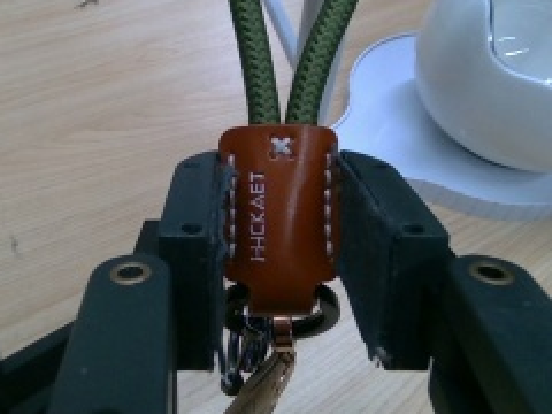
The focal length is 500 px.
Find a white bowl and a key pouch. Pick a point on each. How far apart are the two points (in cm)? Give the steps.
White bowl: at (546, 54), depth ≈ 31.9 cm
Key pouch: at (279, 157), depth ≈ 9.4 cm
Difference in the image plane ≈ 20.7 cm
Depth difference = 31.9 − 9.4 = 22.5 cm
Straight-line distance = √(difference in the image plane² + depth difference²) = √(20.7² + 22.5²) = 30.6 cm
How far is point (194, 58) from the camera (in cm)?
36.7
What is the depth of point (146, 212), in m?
0.273
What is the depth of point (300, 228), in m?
0.093
